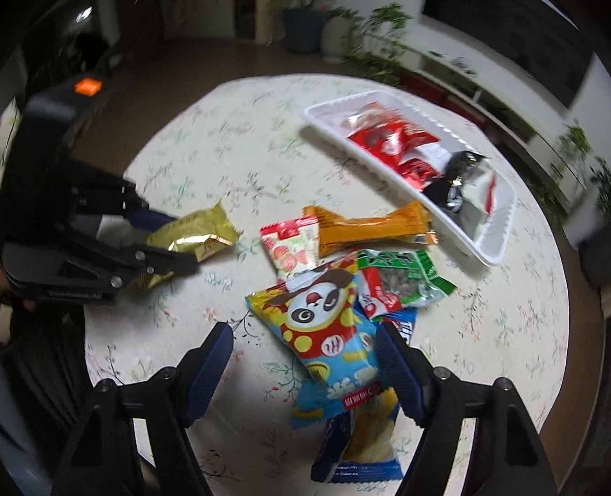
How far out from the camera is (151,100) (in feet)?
4.361

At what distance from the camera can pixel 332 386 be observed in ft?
0.333

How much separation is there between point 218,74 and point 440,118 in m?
1.917

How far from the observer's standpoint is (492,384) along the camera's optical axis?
142 millimetres

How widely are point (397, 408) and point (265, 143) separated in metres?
0.282

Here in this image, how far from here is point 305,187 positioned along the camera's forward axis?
0.751ft

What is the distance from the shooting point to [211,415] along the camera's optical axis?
12.1cm

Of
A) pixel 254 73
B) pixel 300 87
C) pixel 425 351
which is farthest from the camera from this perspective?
pixel 254 73

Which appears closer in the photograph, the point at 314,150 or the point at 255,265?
the point at 255,265

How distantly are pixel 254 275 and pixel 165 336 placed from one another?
8.4 centimetres

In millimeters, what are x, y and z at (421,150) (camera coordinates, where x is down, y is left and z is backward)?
(-139, -161, -287)

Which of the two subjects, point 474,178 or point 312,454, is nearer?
point 312,454

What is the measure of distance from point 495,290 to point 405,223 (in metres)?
0.133

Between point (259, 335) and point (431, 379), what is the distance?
12.1 centimetres

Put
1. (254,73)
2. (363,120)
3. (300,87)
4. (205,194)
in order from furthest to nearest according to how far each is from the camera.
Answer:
(254,73) > (300,87) > (363,120) > (205,194)

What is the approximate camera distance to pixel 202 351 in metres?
0.077

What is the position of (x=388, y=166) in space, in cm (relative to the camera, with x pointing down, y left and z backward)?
(-8.5, -8.5, -22.6)

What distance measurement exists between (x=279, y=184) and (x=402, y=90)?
6.237 feet

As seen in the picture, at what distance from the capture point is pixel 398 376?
0.075m

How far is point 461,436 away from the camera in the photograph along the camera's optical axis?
119 millimetres

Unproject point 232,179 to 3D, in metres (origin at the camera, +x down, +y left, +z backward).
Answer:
(-0.070, 0.073, -0.228)

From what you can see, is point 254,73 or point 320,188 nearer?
point 320,188

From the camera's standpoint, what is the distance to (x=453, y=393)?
0.053 meters
